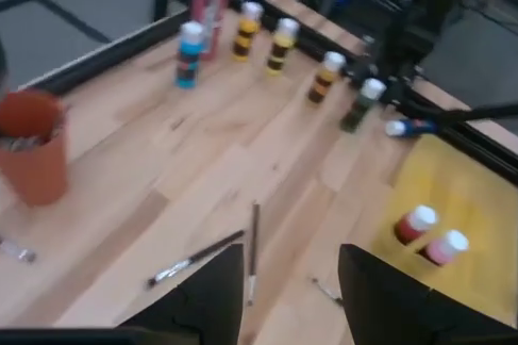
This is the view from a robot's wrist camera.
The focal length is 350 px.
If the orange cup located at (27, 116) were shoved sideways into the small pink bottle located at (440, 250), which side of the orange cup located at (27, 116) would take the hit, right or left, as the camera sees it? right
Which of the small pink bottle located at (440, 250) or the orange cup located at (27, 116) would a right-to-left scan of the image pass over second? the orange cup
